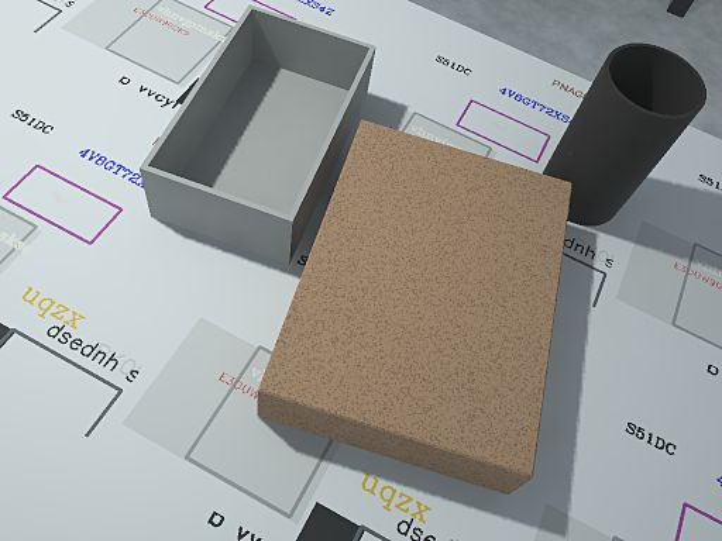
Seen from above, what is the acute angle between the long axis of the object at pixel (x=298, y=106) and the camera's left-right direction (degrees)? 72
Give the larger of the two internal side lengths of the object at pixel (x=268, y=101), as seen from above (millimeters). 118
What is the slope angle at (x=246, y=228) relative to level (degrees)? 90
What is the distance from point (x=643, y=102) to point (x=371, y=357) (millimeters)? 194
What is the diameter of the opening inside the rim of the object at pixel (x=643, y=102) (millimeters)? 43
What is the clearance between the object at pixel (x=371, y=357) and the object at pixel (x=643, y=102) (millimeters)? 5
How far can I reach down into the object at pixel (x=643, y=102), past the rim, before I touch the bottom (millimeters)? 82
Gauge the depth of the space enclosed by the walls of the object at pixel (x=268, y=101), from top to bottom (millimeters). 34
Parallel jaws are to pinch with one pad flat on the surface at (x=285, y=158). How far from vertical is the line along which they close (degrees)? 0
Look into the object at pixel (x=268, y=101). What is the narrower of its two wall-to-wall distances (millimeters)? 67
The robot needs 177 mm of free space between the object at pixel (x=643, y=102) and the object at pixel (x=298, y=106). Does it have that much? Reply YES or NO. NO
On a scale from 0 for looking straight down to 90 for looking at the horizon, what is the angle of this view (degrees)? 32
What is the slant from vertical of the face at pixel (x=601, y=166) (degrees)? 1
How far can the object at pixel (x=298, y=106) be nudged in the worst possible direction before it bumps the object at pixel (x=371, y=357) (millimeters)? 8
